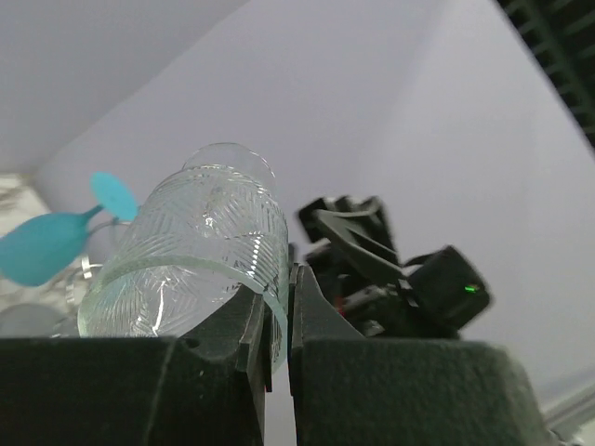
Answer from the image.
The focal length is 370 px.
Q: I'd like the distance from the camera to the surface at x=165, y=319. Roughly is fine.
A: about 143 mm
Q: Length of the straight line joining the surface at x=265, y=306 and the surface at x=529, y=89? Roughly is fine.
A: about 750 mm
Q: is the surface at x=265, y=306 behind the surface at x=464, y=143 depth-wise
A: no
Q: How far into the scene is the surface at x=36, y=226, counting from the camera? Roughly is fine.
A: about 456 mm
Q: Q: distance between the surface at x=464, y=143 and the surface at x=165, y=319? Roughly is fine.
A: about 676 mm
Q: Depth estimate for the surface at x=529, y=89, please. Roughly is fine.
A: about 654 mm
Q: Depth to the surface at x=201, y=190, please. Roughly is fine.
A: about 143 mm
